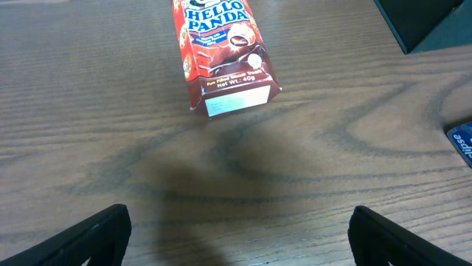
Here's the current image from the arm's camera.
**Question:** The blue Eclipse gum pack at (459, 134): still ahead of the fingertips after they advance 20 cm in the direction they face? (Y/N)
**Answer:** N

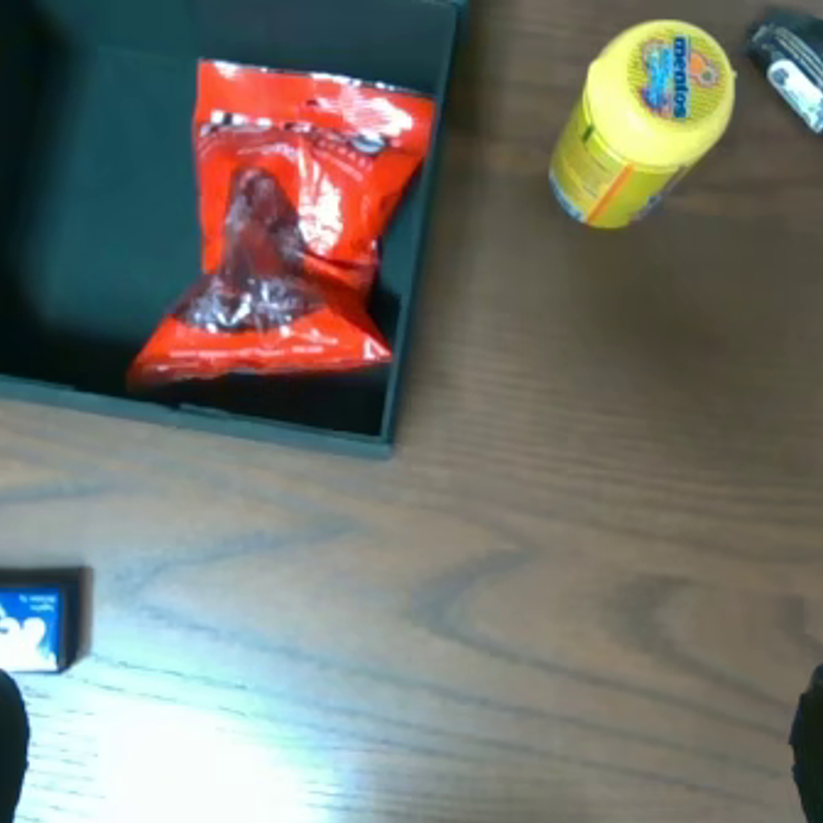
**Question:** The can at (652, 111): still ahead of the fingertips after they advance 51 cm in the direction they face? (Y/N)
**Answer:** N

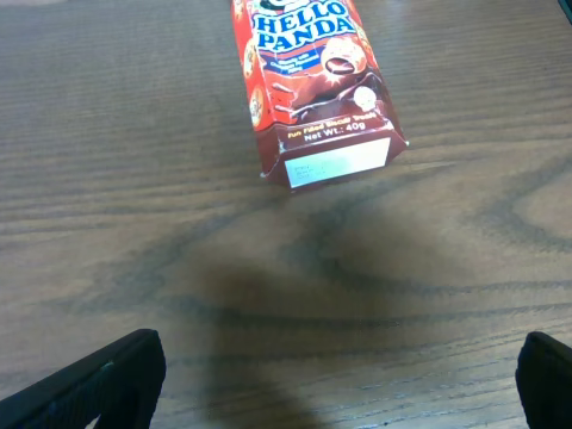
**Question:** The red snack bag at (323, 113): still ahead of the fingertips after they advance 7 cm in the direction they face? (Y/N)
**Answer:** Y

